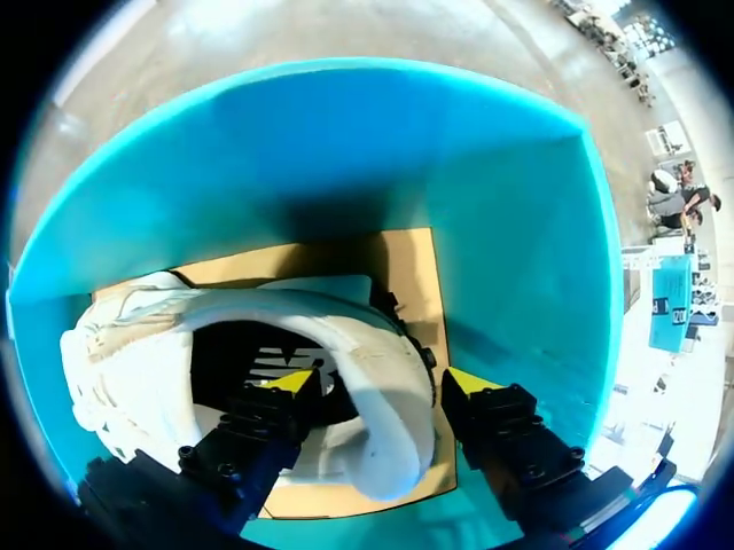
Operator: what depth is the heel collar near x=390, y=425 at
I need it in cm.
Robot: ~4.8 cm
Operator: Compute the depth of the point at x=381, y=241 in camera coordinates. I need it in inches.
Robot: ~6.6 in
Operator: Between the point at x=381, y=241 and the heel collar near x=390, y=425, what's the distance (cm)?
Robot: ~13.4 cm
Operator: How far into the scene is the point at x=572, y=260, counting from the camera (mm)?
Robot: ~62 mm
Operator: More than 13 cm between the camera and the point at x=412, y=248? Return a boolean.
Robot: true
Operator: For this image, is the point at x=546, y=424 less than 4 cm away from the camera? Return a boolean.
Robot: false
